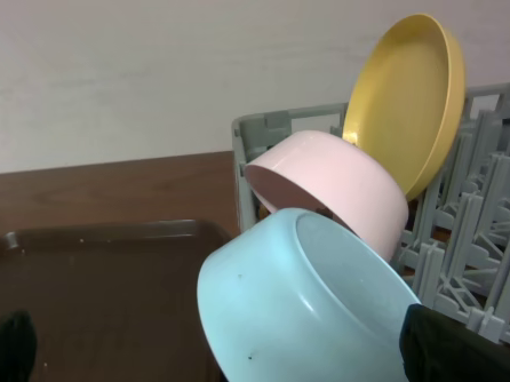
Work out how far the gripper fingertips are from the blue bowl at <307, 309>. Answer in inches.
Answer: 1.8
